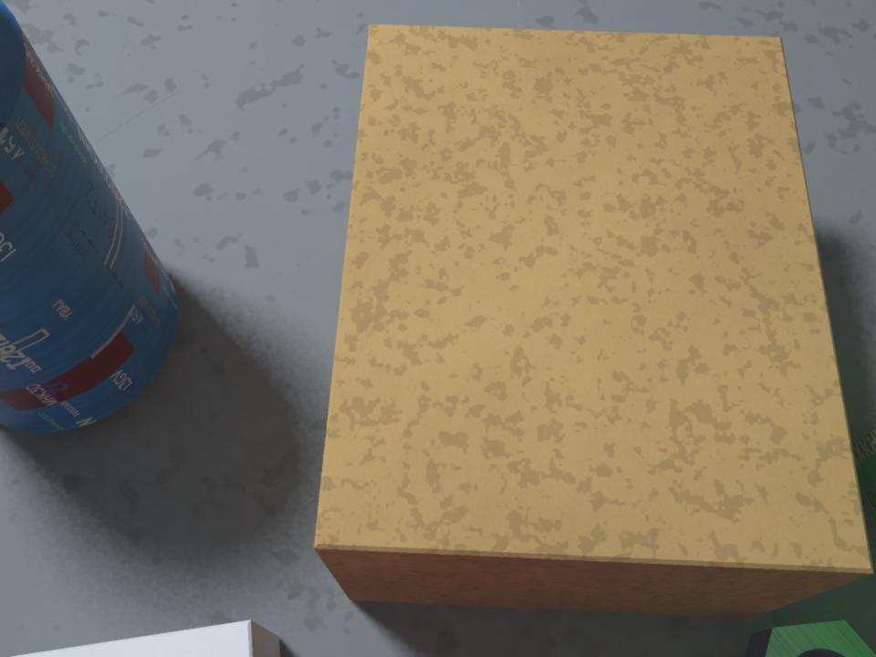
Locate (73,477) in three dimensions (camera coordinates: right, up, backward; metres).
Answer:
(-0.107, -0.044, -0.247)

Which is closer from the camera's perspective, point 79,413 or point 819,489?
point 819,489

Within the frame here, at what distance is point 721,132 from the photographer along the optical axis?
20.7 centimetres

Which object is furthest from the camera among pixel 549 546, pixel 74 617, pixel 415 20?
pixel 415 20

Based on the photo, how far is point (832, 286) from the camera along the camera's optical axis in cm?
27.4

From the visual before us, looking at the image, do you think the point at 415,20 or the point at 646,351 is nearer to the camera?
the point at 646,351

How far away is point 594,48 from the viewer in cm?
21.9

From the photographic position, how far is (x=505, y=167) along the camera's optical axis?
203mm

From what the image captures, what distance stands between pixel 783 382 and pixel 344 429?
0.093 meters

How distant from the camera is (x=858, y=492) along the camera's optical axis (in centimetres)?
16.9

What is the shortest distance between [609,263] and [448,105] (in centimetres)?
5.8

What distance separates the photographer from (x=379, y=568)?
18.2 centimetres

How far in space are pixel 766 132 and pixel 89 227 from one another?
16.4 centimetres

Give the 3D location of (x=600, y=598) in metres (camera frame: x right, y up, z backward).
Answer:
(0.040, -0.066, -0.207)

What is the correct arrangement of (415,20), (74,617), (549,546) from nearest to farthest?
(549,546) < (74,617) < (415,20)

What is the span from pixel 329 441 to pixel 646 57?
12.8cm

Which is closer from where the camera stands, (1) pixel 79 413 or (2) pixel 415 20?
(1) pixel 79 413

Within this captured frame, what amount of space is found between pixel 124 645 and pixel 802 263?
0.176m

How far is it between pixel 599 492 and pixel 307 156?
0.176 m

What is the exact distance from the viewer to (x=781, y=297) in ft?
0.615

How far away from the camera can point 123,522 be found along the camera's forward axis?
0.792 ft

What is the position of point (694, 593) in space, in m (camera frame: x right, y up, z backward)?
(0.059, -0.061, -0.194)

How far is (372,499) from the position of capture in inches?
6.62
